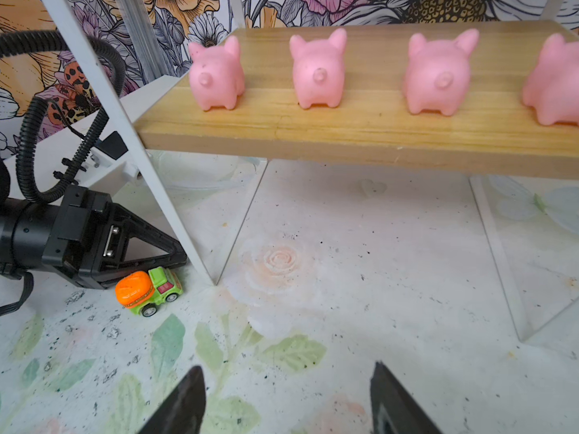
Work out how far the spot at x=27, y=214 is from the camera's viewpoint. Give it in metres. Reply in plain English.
In camera coordinates, the spot at x=27, y=214 has a depth of 0.226 metres.

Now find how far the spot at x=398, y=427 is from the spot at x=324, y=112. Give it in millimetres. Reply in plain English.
The distance from the spot at x=324, y=112 to the spot at x=398, y=427 is 143 millimetres.

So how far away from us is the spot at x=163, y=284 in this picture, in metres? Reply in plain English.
From where the picture was taken, the spot at x=163, y=284 is about 0.254 metres away.

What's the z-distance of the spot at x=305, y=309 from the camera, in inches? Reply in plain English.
The spot at x=305, y=309 has a depth from the camera of 10.0 inches.

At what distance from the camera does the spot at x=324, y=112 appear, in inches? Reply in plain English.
The range from the camera to the spot at x=324, y=112 is 6.4 inches.

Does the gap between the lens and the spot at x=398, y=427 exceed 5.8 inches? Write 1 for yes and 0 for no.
0

